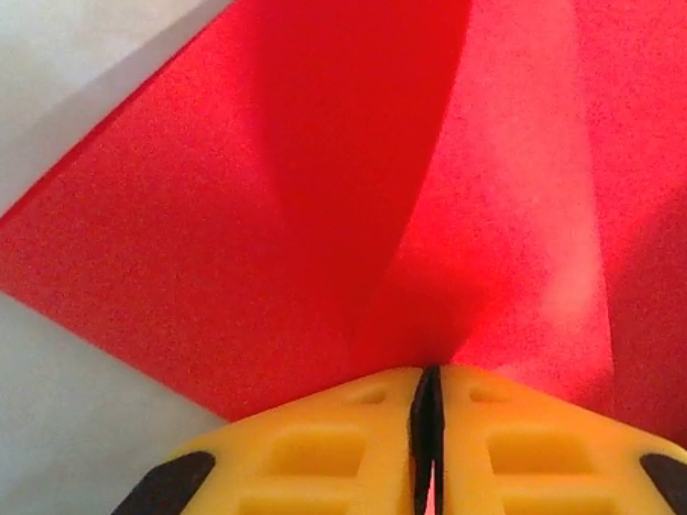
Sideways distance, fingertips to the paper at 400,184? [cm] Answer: Left 0.3 cm.
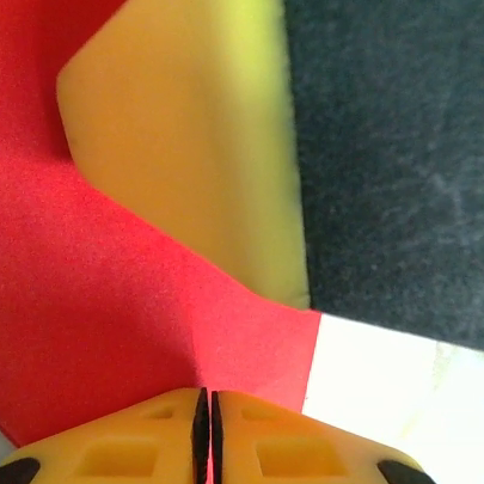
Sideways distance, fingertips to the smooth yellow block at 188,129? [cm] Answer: Left 0.2 cm.
